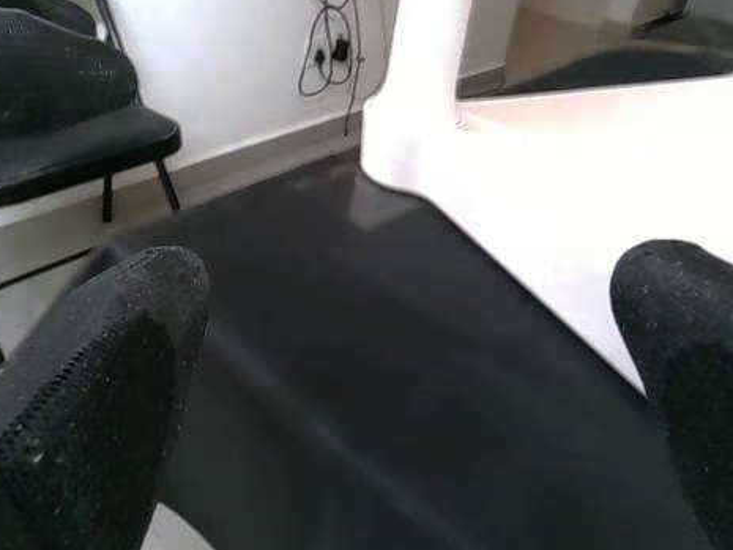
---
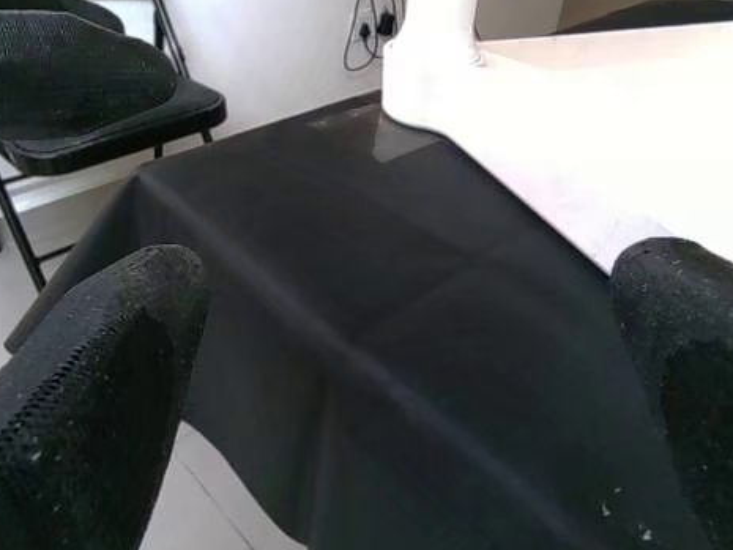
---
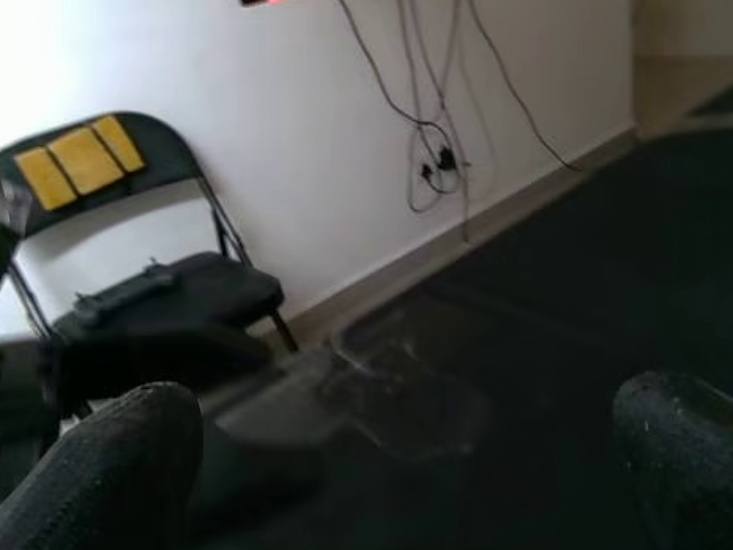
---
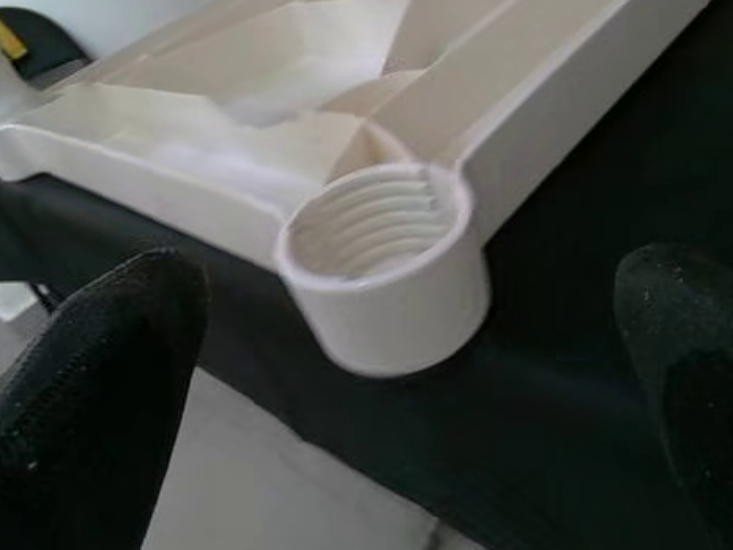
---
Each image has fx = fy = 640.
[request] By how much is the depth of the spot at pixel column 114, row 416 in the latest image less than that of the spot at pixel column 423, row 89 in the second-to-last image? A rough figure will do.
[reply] 155 centimeters
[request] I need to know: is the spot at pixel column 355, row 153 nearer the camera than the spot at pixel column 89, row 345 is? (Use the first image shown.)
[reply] no
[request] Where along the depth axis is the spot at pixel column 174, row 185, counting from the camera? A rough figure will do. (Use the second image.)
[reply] 31 centimeters
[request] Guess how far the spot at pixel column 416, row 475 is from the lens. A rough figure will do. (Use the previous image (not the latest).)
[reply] 33 centimeters
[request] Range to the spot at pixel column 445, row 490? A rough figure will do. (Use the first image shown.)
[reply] 21 centimeters
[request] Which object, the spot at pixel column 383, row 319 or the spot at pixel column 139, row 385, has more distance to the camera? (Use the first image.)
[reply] the spot at pixel column 383, row 319
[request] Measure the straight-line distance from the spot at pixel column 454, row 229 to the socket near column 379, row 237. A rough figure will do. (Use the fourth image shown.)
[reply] 3 centimeters
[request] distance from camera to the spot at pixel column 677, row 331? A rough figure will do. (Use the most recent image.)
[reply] 8 centimeters
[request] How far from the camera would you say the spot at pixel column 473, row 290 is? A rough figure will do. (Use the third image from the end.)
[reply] 26 centimeters
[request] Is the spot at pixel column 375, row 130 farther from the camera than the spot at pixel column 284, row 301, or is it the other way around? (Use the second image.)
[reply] the spot at pixel column 375, row 130
